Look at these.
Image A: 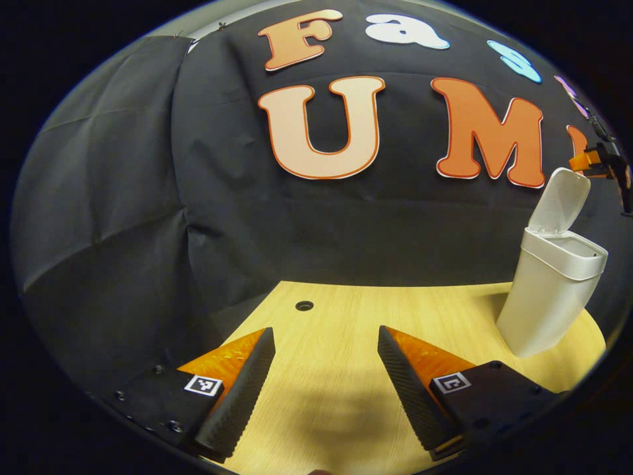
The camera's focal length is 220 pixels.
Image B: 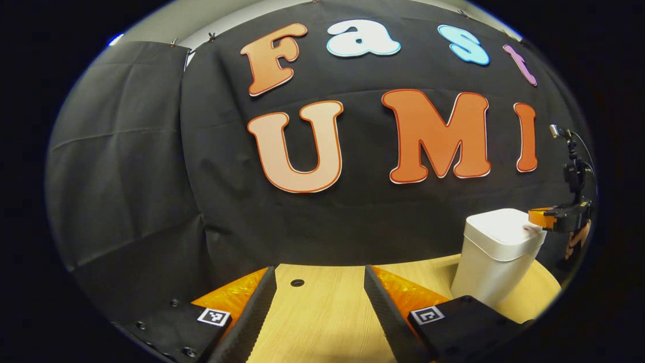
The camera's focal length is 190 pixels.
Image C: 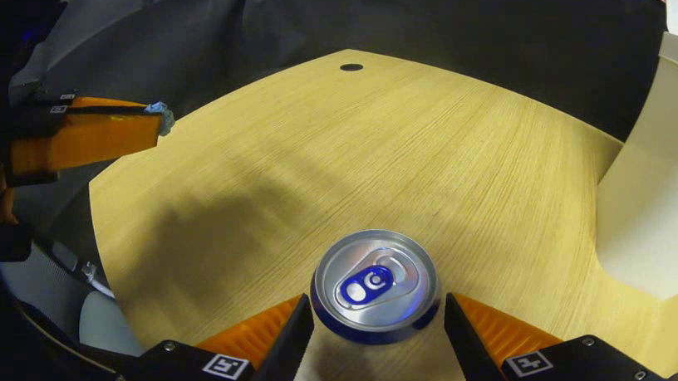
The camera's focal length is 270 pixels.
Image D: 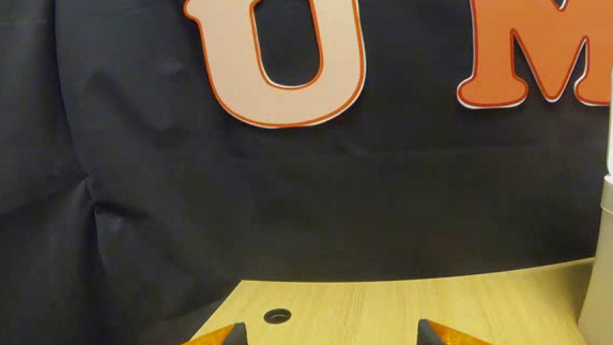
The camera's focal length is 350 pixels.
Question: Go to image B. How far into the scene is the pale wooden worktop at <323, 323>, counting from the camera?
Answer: Approximately 34.3 cm

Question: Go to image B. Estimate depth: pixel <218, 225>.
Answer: Approximately 59.7 cm

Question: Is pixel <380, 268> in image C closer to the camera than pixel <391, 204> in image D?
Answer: Yes

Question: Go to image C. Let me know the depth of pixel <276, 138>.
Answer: Approximately 35.1 cm

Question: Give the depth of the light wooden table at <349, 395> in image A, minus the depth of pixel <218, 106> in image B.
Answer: -31.1 cm

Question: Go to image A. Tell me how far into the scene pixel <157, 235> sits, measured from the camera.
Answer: Approximately 39.8 cm

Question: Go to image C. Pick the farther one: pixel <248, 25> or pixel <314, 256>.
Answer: Pixel <248, 25>

